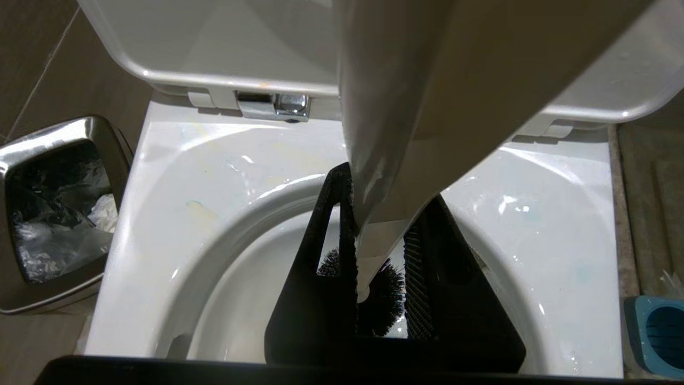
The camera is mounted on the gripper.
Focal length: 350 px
Query: What depth does the camera see the spot at pixel (225, 223) at (mm)?
Result: Around 274 millimeters.
Query: What depth does the camera see the spot at pixel (107, 144) at (mm)?
Result: Around 440 millimeters.
Query: What depth does the camera see the spot at pixel (223, 353) at (mm)?
Result: Around 327 millimeters.
Query: What depth does the camera see the spot at pixel (202, 234) at (mm)?
Result: Around 269 millimeters.
Query: What depth does the camera see the spot at pixel (10, 200) at (mm)?
Result: Around 425 millimeters.
Query: What depth does the camera see the spot at pixel (238, 148) at (mm)?
Result: Around 292 millimeters.
